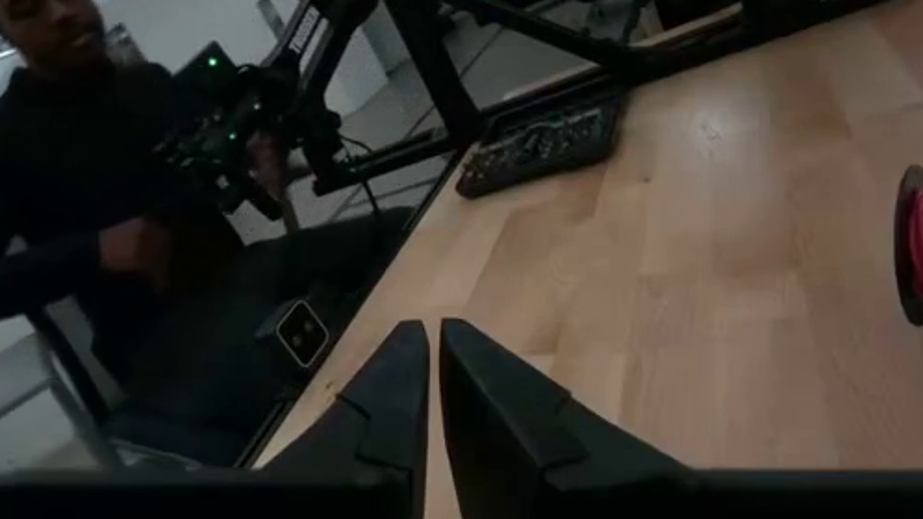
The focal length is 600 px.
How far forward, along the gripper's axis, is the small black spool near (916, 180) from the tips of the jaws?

Around 15.1 cm forward.

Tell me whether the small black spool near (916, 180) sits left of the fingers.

No.

